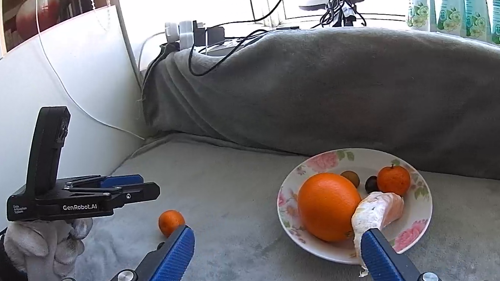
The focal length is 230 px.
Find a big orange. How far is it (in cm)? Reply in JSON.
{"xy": [327, 198], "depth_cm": 20.9}
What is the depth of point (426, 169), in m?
0.291
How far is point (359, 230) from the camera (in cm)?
17.3
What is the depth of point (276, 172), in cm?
35.4
